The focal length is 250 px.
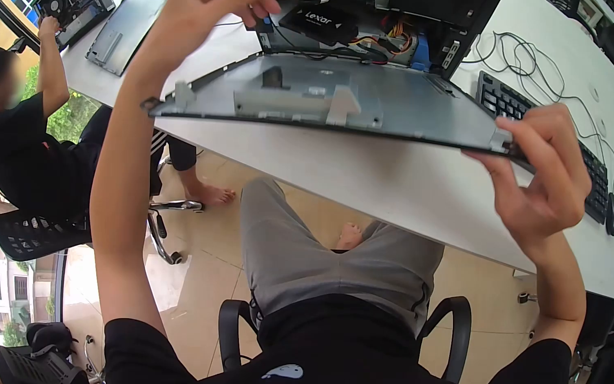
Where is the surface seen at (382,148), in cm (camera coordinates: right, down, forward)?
(10.2, -5.8, 32.4)

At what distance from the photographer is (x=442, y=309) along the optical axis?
1.703 ft

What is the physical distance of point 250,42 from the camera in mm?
419

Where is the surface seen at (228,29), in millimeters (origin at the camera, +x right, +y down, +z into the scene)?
(-160, -320, 403)

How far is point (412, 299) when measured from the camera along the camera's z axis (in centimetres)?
46.7

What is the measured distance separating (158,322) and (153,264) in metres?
1.092

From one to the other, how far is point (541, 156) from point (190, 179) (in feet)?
3.592

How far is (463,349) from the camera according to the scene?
0.400m

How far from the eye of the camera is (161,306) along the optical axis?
1.033 meters

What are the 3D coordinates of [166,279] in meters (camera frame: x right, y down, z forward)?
(-0.708, 0.455, 1.073)

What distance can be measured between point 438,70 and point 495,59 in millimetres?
185

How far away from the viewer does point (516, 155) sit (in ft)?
0.393

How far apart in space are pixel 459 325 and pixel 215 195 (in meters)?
1.031

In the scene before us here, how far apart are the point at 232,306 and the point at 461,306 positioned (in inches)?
20.39

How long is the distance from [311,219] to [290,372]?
0.756 meters

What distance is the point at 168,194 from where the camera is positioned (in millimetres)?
1070

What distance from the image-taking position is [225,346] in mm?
456

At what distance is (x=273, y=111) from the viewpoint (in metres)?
0.141
